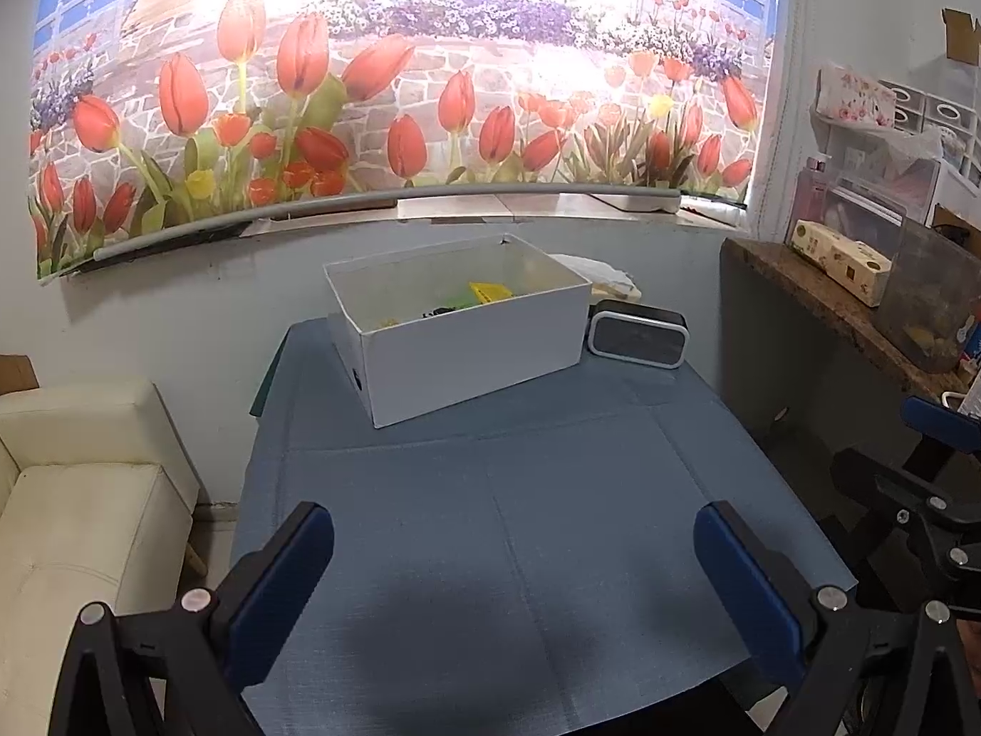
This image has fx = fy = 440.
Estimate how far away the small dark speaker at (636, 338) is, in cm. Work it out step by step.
Actual size ≈ 7.9 cm
Opposite edges: (632, 361), (643, 305)
Size in pixels = √((643 − 632)² + (361 − 305)²) = 57 px
Distance from the camera = focal length × actual size / size in pixels = 440 × 7.9 / 57 = 61.0 cm
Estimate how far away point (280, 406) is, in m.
0.47
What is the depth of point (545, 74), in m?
0.57
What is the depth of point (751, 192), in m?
0.82
